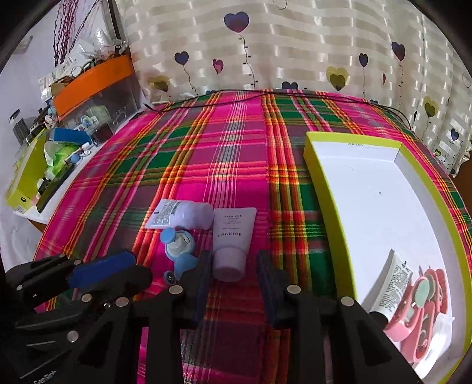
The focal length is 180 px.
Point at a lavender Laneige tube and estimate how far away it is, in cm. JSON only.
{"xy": [231, 242], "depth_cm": 12.7}
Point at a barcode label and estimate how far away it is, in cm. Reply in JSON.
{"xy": [166, 214], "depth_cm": 15.7}
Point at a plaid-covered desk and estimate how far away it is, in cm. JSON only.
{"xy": [236, 141], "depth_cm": 24.1}
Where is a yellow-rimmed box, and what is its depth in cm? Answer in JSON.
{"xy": [321, 189], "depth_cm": 14.3}
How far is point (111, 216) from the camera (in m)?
0.188
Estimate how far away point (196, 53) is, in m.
0.365
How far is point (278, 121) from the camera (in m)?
0.269
